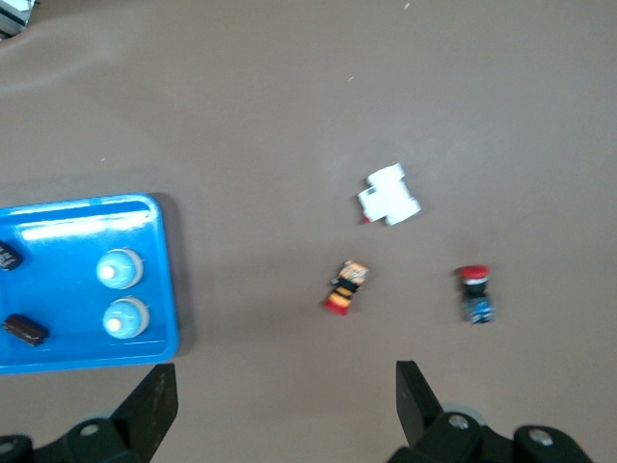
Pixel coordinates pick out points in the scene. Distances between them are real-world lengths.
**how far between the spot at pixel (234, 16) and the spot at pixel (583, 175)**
around 0.558 m

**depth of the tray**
around 0.606 m

